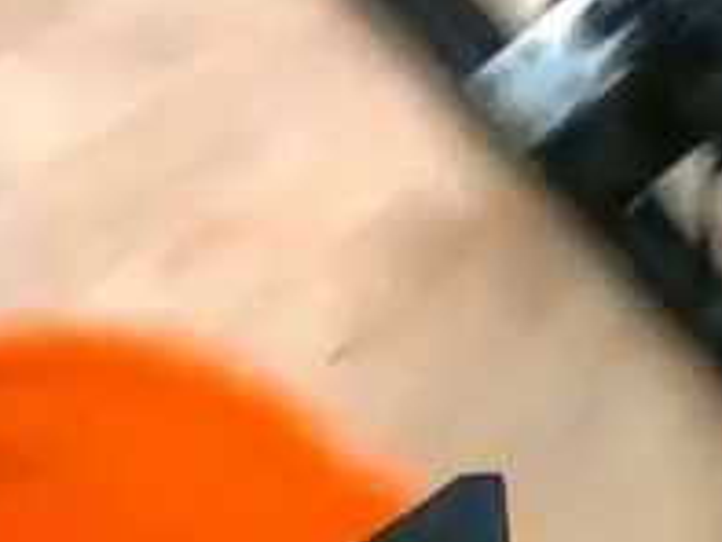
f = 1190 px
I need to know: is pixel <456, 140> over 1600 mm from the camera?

No.

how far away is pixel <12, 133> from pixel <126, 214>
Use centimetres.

Approximately 5.0 cm.

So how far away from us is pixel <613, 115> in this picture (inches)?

Approximately 25.1 in.

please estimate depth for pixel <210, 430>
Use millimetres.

Approximately 324 mm.

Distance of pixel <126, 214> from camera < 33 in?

Yes.

